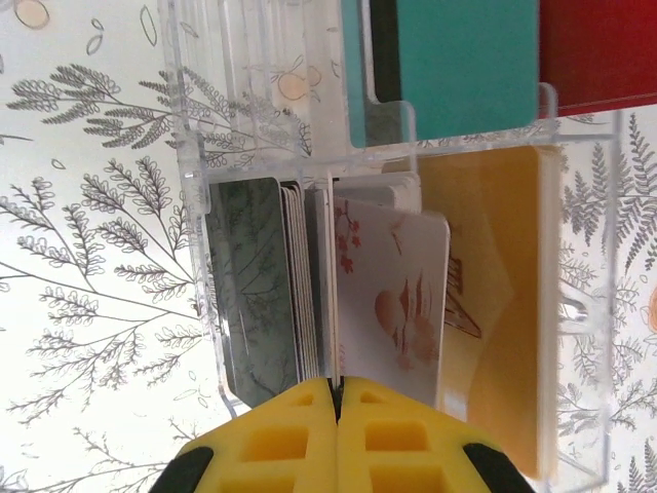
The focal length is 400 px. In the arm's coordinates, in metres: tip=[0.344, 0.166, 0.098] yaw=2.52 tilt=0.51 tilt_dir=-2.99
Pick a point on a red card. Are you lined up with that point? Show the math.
Red card: at (598, 43)
Going straight down, the gripper lands at: (320, 381)
Offset right in the image ≈ 0.059 m
Offset up in the image ≈ 0.081 m
Image right, in the arm's axes = (cos(yaw), sin(yaw)) = (cos(2.52), sin(2.52)) = (-0.813, 0.582)
Image up, in the arm's axes = (-sin(yaw), cos(yaw)) = (-0.582, -0.813)
Move = offset right × image right + offset up × image up = 0.059 × (-0.813, 0.582) + 0.081 × (-0.582, -0.813) = (-0.095, -0.032) m
Goal = tip + move = (0.344, 0.166) + (-0.095, -0.032) = (0.249, 0.134) m
Length of the move = √((-0.095)² + (-0.032)²) = 0.100 m
Lined up (within 0.02 m)? 0.100 ≥ 0.02, so no
